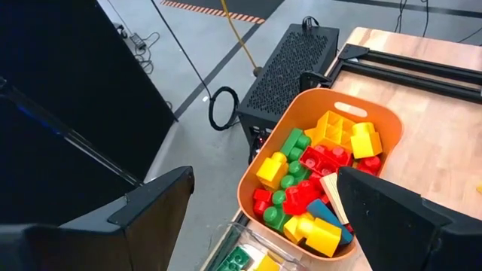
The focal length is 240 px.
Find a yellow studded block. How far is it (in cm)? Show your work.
Location: (365, 138)
Endpoints: (362, 123), (368, 156)
Size in the image = sqrt((368 - 362)^2 + (156 - 123)^2) = 34 px
Physical size: about 6.0 cm
Depth = focal length * physical size / size in the image = 240 * 6.0 / 34 = 42.4 cm
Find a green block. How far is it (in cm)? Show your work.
Location: (275, 217)
Endpoints: (271, 226), (281, 208)
Size in the image = sqrt((281 - 271)^2 + (226 - 208)^2) = 21 px
Physical size: about 3.4 cm
Depth = focal length * physical size / size in the image = 240 * 3.4 / 21 = 38.9 cm
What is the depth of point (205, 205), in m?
1.401
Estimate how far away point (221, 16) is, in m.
2.459
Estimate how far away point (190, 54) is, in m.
2.228
